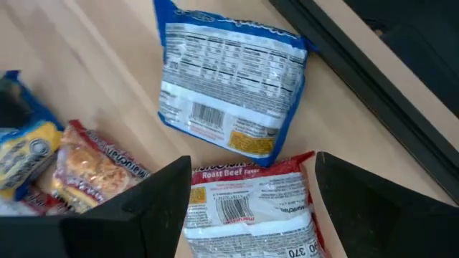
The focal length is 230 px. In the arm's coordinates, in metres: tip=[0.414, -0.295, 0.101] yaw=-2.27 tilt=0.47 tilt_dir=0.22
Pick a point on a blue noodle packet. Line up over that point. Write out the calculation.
Blue noodle packet: at (233, 81)
Spot straight below the gripper: (282, 144)
Gap right in the image ≈ -0.037 m
Gap up in the image ≈ 0.051 m
Image right, in the arm's axes = (cos(yaw), sin(yaw)) = (cos(-2.27), sin(-2.27)) = (-0.644, -0.765)
Image up, in the arm's axes = (-sin(yaw), cos(yaw)) = (0.765, -0.644)
Move = gap right · image right + gap up · image up = -0.037 · (-0.644, -0.765) + 0.051 · (0.765, -0.644) = (0.063, -0.005) m
Goal = tip + move = (0.414, -0.295) + (0.063, -0.005) = (0.477, -0.300) m
Length of the move = √(0.063² + (-0.005)²) = 0.063 m
Already lined up (within 0.02 m)? 0.063 ≥ 0.02, so no
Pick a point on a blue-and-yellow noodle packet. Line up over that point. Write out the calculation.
Blue-and-yellow noodle packet: at (31, 127)
Spot straight below the gripper: (282, 144)
Gap right in the image ≈ -0.291 m
Gap up in the image ≈ 0.006 m
Image right, in the arm's axes = (cos(yaw), sin(yaw)) = (cos(-2.27), sin(-2.27)) = (-0.644, -0.765)
Image up, in the arm's axes = (-sin(yaw), cos(yaw)) = (0.765, -0.644)
Move = gap right · image right + gap up · image up = -0.291 · (-0.644, -0.765) + 0.006 · (0.765, -0.644) = (0.192, 0.219) m
Goal = tip + move = (0.414, -0.295) + (0.192, 0.219) = (0.606, -0.076) m
Length of the move = √(0.192² + 0.219²) = 0.291 m
Already lined up (within 0.02 m)? 0.291 ≥ 0.02, so no
